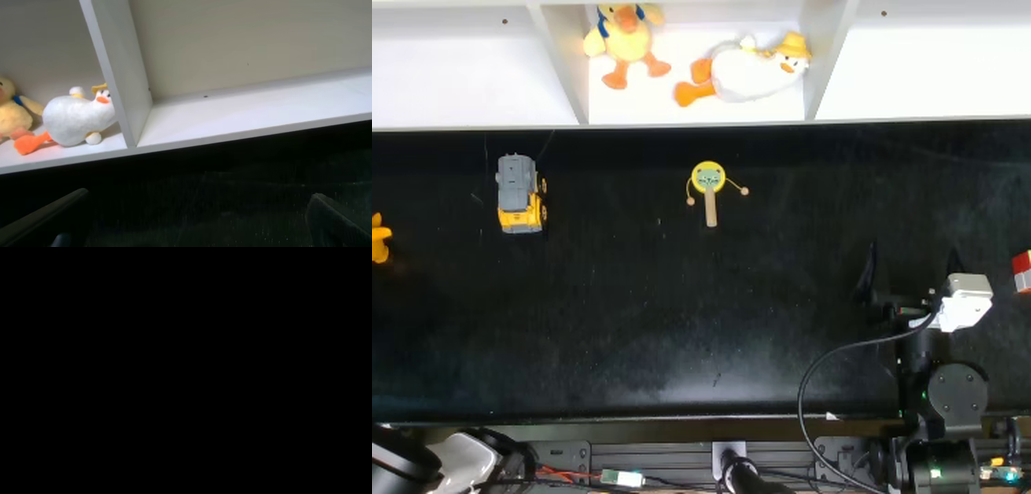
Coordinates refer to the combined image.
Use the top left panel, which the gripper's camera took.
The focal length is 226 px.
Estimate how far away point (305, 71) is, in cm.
48.3
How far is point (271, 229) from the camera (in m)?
0.272
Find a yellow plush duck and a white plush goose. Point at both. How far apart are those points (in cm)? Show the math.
Yellow plush duck: pixel (1, 105), depth ≈ 39.2 cm
White plush goose: pixel (78, 119), depth ≈ 33.5 cm
Difference in the image plane ≈ 16.8 cm
Depth difference = 39.2 − 33.5 = 5.7 cm
Total distance = √(difference in the image plane² + depth difference²) = √(16.8² + 5.7²) = 17.7 cm
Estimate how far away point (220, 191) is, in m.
0.339
